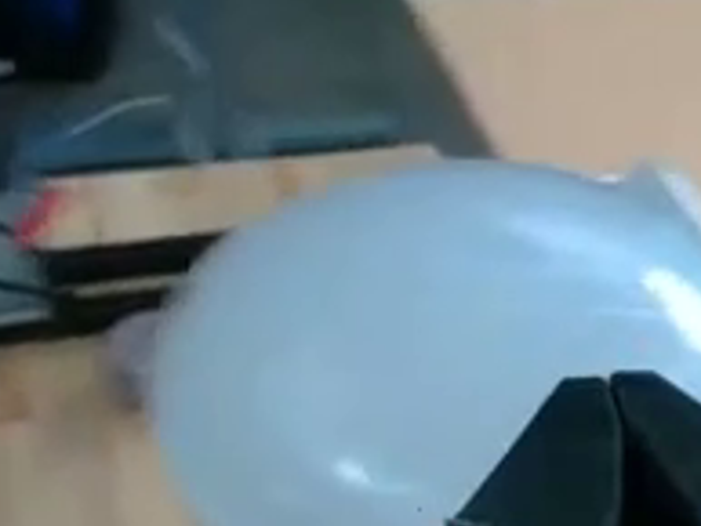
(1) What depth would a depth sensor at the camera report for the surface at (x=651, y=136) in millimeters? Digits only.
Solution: 1044
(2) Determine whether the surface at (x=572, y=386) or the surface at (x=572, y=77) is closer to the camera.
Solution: surface at (x=572, y=386)
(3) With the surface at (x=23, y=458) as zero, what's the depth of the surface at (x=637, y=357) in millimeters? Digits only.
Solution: -610
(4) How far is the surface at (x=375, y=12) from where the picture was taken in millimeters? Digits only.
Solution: 2827
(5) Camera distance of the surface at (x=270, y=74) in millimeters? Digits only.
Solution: 2561
